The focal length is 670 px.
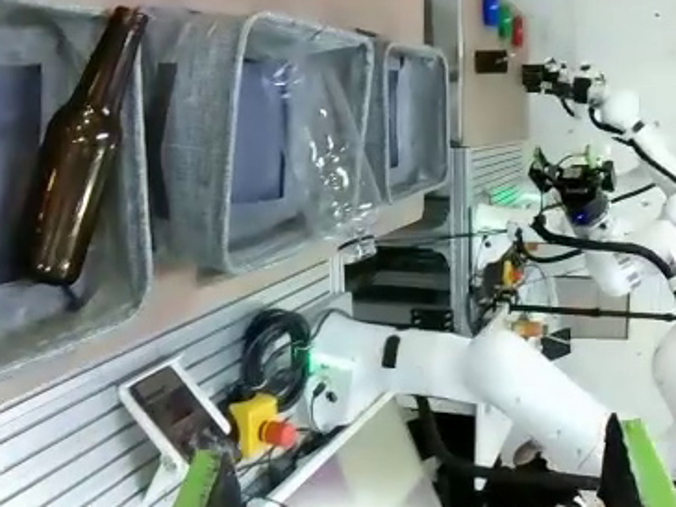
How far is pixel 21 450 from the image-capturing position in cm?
61.4

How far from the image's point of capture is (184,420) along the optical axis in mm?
769

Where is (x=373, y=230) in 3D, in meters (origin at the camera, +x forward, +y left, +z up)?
(1.078, -0.056, 0.037)

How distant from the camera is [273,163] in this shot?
0.761m

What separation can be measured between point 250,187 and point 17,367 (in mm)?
394

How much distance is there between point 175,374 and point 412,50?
1.914 feet

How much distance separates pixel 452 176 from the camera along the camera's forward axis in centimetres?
212.1

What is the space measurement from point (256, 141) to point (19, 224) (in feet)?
1.074

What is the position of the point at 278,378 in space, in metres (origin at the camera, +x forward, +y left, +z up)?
(1.060, 0.096, -0.199)

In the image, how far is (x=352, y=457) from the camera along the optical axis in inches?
47.69

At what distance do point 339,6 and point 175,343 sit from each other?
0.506m

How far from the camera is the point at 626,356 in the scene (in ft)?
11.133

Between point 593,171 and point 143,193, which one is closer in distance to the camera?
point 143,193

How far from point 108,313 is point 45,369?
0.236 ft

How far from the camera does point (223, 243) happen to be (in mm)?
539

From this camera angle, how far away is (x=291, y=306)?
1119mm

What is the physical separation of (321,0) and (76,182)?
525 mm

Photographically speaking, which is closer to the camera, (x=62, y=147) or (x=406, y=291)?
(x=62, y=147)

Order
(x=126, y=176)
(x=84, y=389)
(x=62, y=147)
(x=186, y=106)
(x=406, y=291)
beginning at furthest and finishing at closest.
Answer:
(x=406, y=291) > (x=84, y=389) > (x=186, y=106) > (x=126, y=176) > (x=62, y=147)

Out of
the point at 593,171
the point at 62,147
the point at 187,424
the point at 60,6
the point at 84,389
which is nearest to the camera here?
the point at 60,6

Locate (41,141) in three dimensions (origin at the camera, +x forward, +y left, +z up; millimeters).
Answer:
(466, 222, 84)

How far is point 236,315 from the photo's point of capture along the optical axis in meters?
0.967

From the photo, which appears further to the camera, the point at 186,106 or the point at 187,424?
the point at 187,424
